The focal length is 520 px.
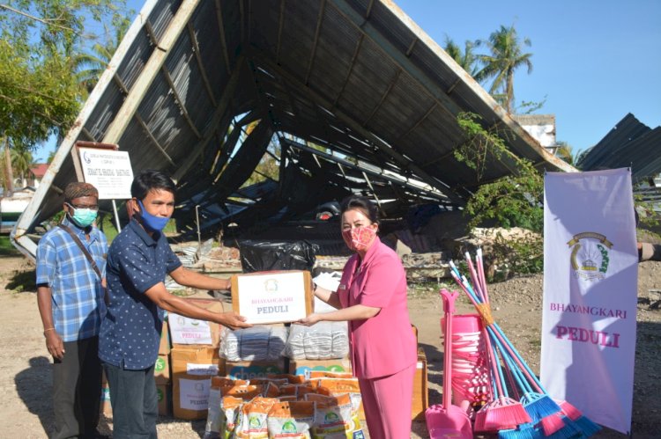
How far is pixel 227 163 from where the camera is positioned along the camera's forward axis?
1677 cm

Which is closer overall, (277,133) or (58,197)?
(58,197)

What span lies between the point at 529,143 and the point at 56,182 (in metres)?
7.49

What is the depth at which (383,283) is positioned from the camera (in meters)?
2.74

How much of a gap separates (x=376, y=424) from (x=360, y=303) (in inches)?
27.2

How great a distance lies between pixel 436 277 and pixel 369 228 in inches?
308

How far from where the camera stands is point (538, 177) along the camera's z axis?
8.96 m

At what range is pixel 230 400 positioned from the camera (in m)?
3.65

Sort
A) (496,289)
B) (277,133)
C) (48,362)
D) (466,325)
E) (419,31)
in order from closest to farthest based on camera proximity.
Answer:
1. (466,325)
2. (48,362)
3. (419,31)
4. (496,289)
5. (277,133)

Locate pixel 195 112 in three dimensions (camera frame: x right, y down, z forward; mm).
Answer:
(-2804, -2229, 10875)

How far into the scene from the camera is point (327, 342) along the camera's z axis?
170 inches

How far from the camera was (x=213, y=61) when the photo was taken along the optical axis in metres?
10.1

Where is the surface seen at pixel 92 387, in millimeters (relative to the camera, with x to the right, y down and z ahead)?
(-1714, 1215, 3787)

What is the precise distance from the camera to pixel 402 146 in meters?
12.0

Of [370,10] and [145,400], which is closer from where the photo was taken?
[145,400]

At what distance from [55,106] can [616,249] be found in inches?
482

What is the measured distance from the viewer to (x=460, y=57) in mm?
37656

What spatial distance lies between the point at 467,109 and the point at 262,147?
9392 millimetres

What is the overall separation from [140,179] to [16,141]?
12066 mm

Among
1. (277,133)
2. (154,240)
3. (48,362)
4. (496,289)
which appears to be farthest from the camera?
(277,133)

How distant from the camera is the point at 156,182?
296cm

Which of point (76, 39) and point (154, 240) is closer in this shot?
point (154, 240)

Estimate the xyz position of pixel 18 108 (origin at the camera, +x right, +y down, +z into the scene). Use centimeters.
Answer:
(-706, -251, 1186)
